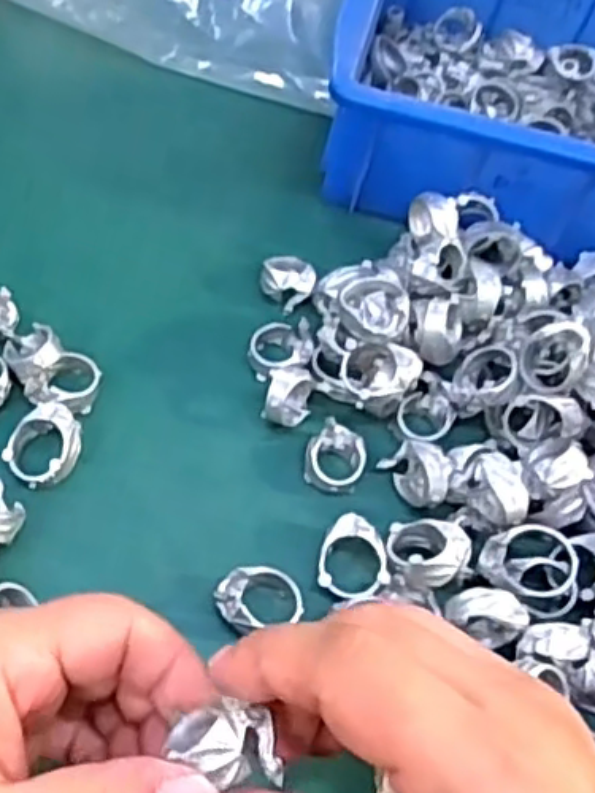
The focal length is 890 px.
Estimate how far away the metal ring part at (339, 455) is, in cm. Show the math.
Endpoints: (334, 419), (334, 492)
Actual size ~ 2.9 cm
Apparent size = 492 - 419 = 73 px
Depth = focal length * actual size / apparent size = 890 * 2.9 / 73 = 35.4 cm
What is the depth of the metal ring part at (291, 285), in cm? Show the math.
Endpoints: (287, 255), (287, 314)
Actual size ~ 2.7 cm
Apparent size = 314 - 255 = 59 px
Depth = focal length * actual size / apparent size = 890 * 2.7 / 59 = 40.7 cm
